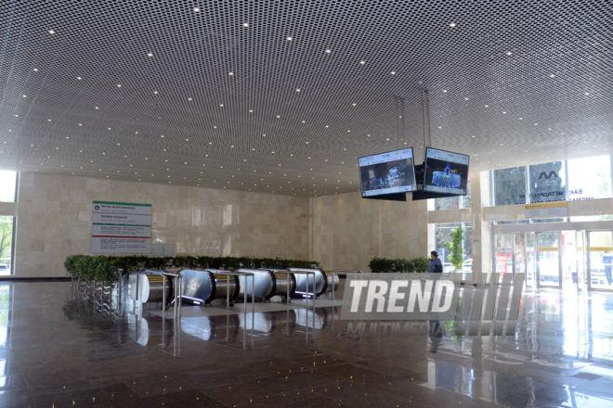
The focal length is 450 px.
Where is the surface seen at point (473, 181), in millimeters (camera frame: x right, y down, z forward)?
(7693, -1050, 20719)

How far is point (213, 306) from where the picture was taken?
10.4m

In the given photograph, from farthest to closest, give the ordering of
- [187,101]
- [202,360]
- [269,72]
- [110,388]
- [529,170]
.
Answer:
[529,170] > [187,101] > [269,72] > [202,360] > [110,388]

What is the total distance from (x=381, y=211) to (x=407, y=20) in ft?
61.7

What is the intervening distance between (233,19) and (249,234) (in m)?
21.3

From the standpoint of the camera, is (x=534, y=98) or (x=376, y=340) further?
(x=534, y=98)

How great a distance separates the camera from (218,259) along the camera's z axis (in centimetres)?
1900

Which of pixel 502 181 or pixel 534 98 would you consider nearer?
pixel 534 98

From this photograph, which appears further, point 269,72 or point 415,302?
point 415,302

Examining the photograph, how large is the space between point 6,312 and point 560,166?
787 inches

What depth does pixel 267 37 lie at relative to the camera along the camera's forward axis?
7.07 meters

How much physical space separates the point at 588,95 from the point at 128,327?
10.6m

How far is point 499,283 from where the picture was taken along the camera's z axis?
19844 millimetres

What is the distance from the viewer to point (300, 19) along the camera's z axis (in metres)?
6.54

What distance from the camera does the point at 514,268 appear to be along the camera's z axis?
19953mm

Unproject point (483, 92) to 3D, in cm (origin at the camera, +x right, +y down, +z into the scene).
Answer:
(383, -242, 972)

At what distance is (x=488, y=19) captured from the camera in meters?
6.50

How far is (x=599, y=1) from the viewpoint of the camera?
5.98m

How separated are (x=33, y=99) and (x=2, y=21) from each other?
13.3 feet

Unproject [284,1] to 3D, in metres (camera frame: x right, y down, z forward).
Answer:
(-0.30, -2.75, 6.09)

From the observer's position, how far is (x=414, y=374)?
16.9 ft

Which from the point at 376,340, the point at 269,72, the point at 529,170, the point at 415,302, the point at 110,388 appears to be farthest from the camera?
the point at 529,170

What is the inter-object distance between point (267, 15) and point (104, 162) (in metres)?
13.9
